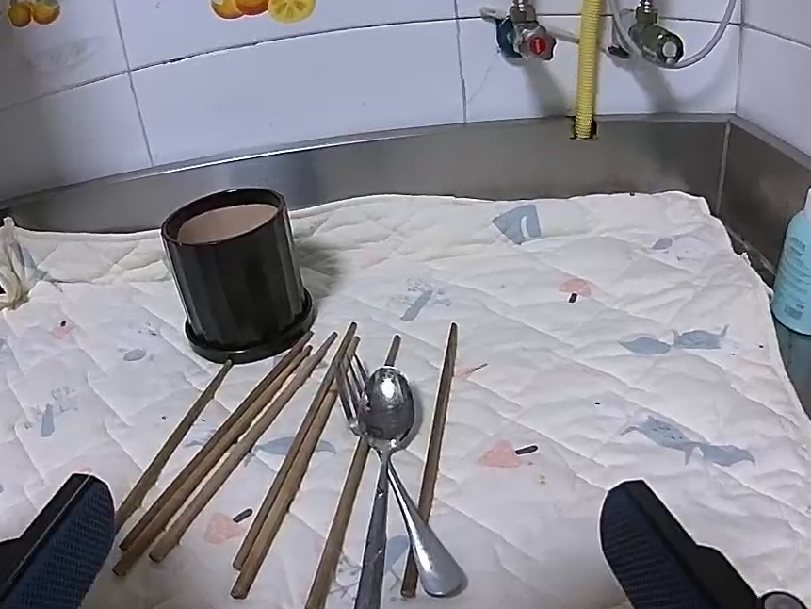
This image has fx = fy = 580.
pixel of the quilted white cloth = [587, 412]
metal fork pixel = [440, 568]
black round utensil holder pixel = [240, 275]
metal spoon position in the image = [391, 407]
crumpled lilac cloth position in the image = No crumpled lilac cloth visible
